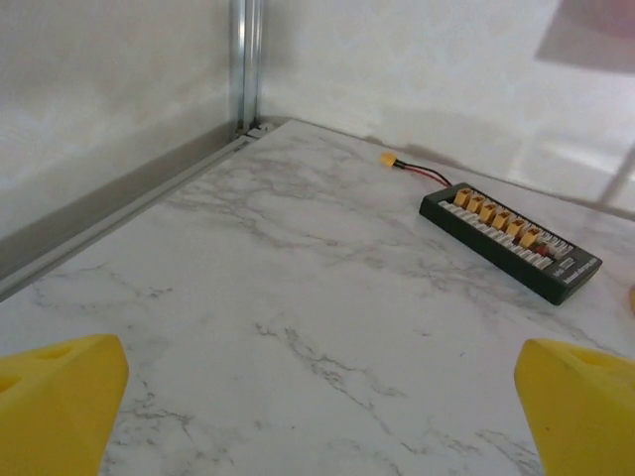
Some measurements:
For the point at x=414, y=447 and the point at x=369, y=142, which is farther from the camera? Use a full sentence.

Of the point at x=414, y=447 and the point at x=369, y=142, the one farther from the camera is the point at x=369, y=142.

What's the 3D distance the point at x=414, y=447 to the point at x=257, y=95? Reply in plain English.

Straight-line distance, the point at x=414, y=447 to the point at x=257, y=95: 468 millimetres.

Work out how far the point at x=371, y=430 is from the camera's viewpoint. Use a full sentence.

The estimated depth of the point at x=371, y=430 from the camera is 199 millimetres.

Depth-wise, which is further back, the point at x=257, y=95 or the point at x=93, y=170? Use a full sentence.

Given the point at x=257, y=95 and the point at x=93, y=170, the farther one from the lens is the point at x=257, y=95.

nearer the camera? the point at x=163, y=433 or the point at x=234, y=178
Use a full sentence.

Between the point at x=163, y=433 and the point at x=234, y=178, the one more in the foreground is the point at x=163, y=433.

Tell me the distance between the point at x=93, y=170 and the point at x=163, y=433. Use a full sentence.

The Euclidean distance from the point at x=93, y=170 to the point at x=163, y=433 measures 268 millimetres.

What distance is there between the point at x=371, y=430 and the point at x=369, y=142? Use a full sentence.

Measured in 3D, the distance from the point at x=371, y=430 to the point at x=369, y=142 is 382 millimetres.

